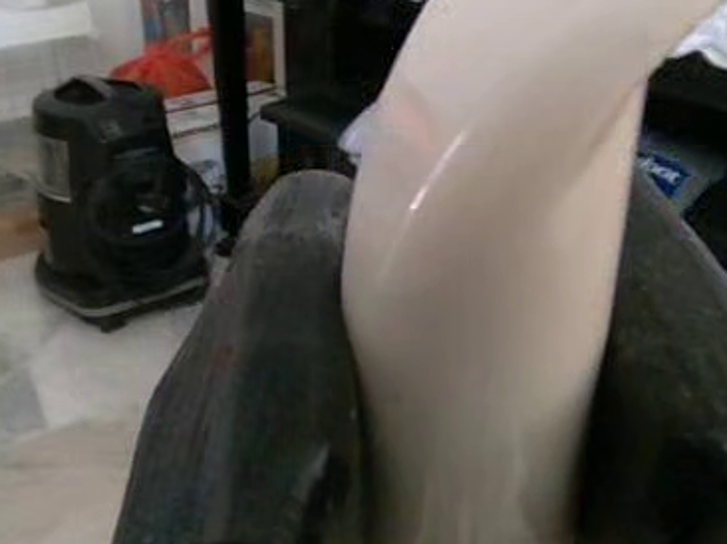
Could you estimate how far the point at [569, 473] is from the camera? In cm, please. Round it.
7 cm
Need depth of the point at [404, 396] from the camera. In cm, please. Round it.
7 cm
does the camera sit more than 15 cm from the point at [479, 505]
no
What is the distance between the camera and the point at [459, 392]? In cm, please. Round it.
6 cm
